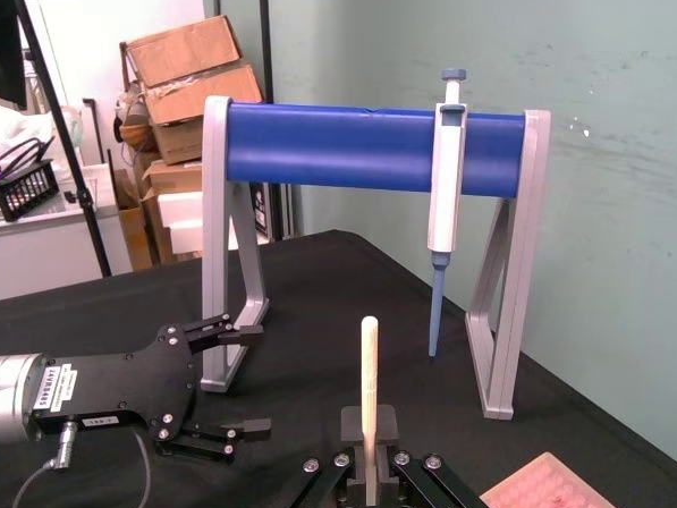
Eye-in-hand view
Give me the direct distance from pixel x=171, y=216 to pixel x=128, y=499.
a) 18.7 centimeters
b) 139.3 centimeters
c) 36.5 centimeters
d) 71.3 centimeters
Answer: b
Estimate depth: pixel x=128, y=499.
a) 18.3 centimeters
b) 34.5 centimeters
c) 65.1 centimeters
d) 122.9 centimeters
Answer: b
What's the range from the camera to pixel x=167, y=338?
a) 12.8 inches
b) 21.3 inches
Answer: a
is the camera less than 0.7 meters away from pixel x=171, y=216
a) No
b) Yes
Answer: a
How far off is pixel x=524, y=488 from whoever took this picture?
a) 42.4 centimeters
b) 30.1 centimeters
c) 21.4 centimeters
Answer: b
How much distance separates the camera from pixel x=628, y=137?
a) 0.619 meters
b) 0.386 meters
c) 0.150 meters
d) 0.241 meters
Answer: a
